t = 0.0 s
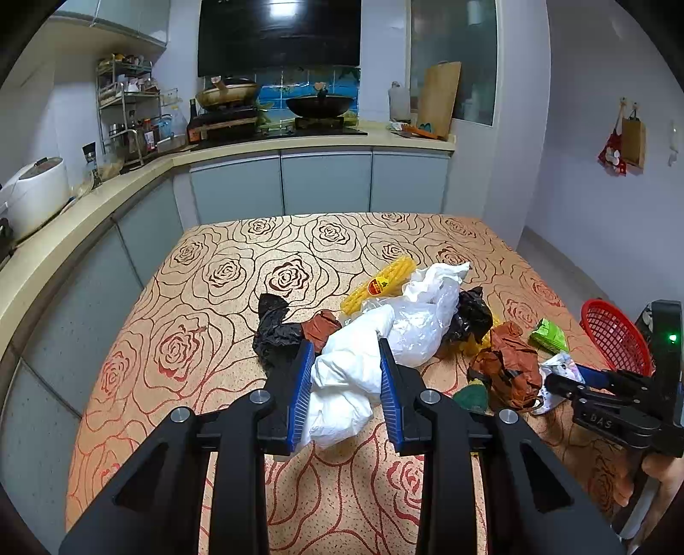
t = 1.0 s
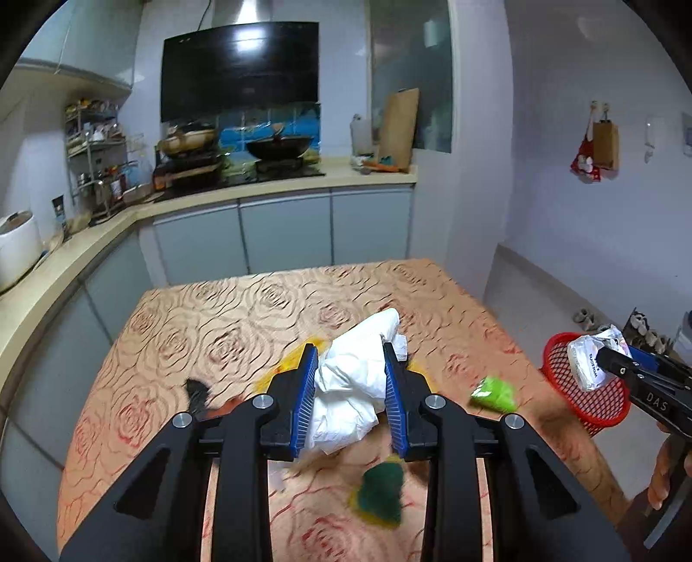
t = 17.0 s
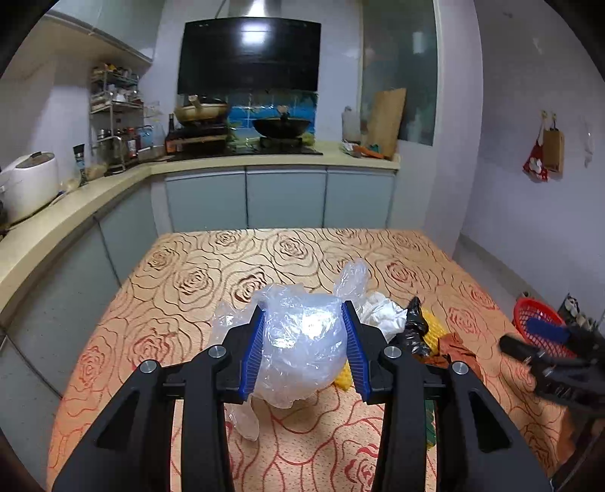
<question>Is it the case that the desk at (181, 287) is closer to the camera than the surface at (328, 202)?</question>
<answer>yes</answer>
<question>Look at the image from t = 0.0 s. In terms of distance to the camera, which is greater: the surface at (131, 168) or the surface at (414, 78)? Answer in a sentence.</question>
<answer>Between the surface at (414, 78) and the surface at (131, 168), the one that lies farther from the camera is the surface at (414, 78).</answer>
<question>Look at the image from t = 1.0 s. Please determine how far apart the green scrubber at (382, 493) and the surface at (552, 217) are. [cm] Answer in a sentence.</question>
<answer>The distance separating the green scrubber at (382, 493) and the surface at (552, 217) is roughly 229.4 cm.</answer>
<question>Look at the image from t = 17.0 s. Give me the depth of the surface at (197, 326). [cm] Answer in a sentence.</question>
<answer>The distance from the camera to the surface at (197, 326) is 26.6 cm.</answer>
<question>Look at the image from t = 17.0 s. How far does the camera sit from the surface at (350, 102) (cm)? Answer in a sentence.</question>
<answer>Measured from the camera, the surface at (350, 102) is 134.7 cm away.</answer>
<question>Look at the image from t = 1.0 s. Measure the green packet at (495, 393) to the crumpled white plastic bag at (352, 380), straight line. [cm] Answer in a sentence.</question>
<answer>The segment joining the green packet at (495, 393) and the crumpled white plastic bag at (352, 380) has a length of 23.3 cm.</answer>
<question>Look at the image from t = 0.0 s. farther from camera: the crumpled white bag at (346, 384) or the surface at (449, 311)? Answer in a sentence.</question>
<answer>Comparing the surface at (449, 311) and the crumpled white bag at (346, 384), the more distant object is the surface at (449, 311).</answer>
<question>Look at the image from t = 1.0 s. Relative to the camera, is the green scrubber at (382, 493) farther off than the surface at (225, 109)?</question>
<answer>no</answer>
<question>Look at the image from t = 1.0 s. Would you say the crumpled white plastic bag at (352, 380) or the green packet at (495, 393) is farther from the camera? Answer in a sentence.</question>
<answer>Seen from the camera, of the crumpled white plastic bag at (352, 380) and the green packet at (495, 393) the further one is the green packet.</answer>
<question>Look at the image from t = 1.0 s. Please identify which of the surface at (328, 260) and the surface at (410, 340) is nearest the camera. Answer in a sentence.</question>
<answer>Of the surface at (410, 340) and the surface at (328, 260), the one nearer the lens is the surface at (410, 340).</answer>
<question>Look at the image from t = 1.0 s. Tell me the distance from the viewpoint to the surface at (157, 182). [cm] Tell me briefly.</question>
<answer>The surface at (157, 182) is at a depth of 108.0 cm.</answer>
